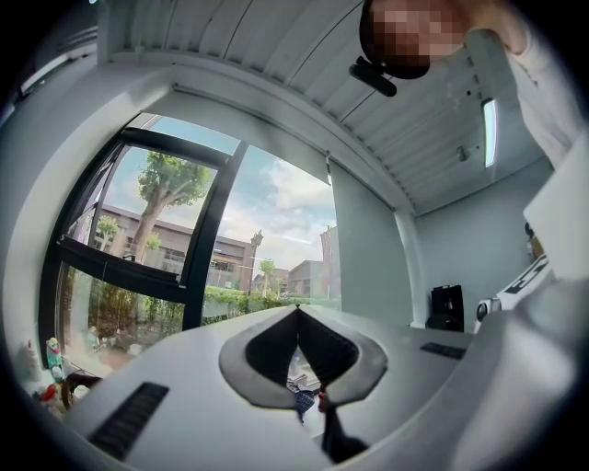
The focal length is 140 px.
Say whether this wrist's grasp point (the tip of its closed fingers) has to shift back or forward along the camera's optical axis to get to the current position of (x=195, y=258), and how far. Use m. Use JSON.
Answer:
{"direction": "forward", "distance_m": 0.431}

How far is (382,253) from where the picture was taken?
142.5 centimetres

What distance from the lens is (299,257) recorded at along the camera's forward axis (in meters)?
0.857

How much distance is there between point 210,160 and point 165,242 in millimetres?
575

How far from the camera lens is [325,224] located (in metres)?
1.056

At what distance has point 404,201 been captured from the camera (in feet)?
6.976

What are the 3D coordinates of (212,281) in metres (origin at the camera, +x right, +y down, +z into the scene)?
(-0.384, 0.207, 0.578)

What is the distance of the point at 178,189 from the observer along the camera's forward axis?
0.636 m

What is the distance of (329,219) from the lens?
1096 millimetres

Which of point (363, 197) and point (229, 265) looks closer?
point (229, 265)

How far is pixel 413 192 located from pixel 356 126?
1.871 m

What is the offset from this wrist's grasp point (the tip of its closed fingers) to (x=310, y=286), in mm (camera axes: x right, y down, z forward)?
(94, 258, 725)

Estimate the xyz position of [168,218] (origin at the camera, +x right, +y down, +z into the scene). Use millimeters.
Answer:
(-657, -97, 578)

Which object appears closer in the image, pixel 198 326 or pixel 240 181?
pixel 198 326

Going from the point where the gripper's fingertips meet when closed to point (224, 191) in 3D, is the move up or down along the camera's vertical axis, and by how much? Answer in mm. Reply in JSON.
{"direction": "up", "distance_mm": 307}

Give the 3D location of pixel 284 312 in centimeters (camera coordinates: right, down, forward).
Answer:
(-0.7, 5.7, 9.7)

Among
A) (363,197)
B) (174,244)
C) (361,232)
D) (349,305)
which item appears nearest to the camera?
(174,244)

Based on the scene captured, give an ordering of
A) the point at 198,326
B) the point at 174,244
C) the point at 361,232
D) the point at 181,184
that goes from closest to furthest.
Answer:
the point at 198,326, the point at 174,244, the point at 181,184, the point at 361,232

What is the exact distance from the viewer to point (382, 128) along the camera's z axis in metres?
1.268

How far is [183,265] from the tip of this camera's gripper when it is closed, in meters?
0.656

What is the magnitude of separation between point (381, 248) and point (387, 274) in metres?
0.305

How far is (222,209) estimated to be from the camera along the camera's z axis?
67.6 centimetres

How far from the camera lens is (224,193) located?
0.709m

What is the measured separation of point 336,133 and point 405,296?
2266 mm

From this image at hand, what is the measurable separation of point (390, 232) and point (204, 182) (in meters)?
2.238

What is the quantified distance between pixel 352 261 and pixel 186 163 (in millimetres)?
1390

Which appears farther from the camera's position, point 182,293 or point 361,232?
point 361,232
